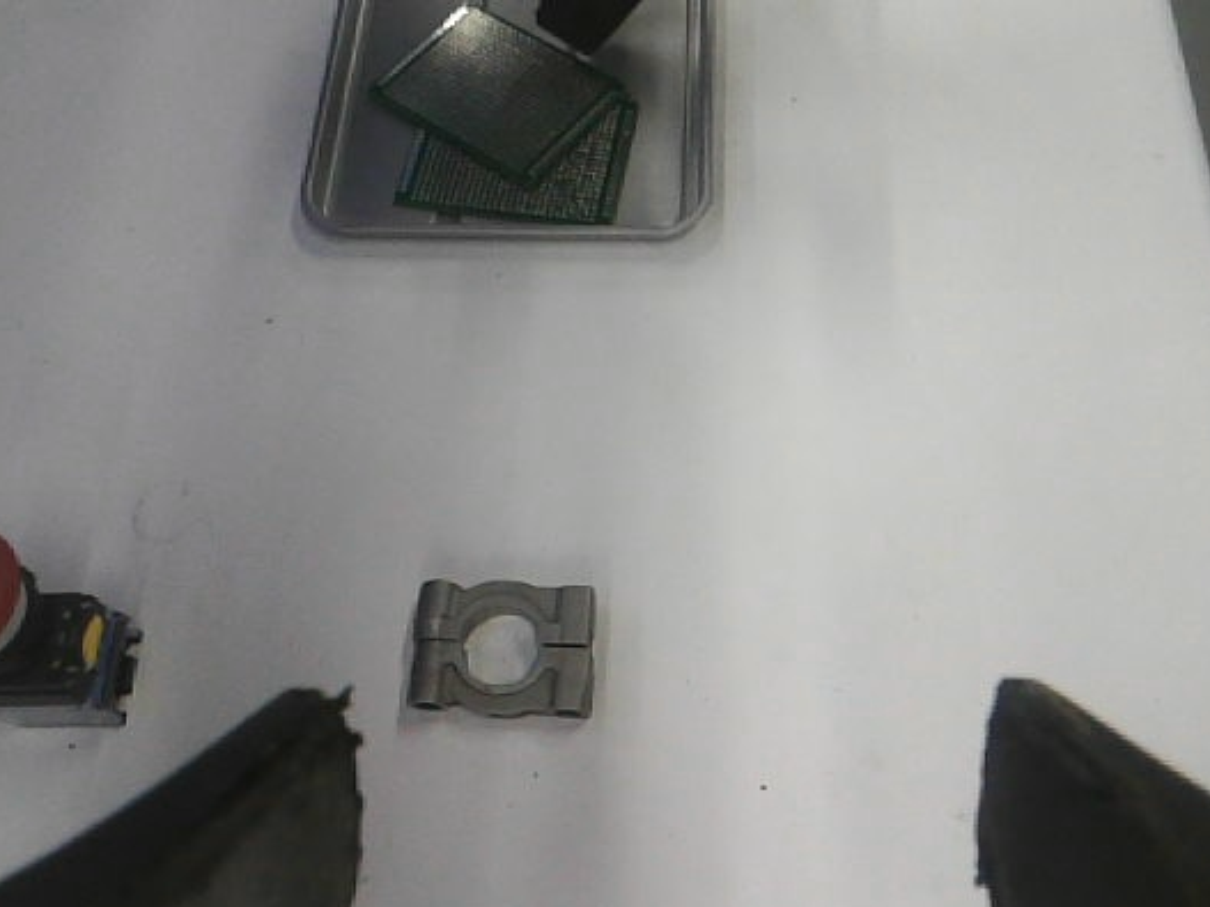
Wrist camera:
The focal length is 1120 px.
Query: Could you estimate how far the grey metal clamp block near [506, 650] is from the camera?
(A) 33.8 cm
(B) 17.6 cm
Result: (A)
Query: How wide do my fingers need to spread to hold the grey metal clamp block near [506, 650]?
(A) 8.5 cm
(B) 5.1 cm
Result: (B)
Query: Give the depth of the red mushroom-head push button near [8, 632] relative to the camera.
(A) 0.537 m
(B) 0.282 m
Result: (B)
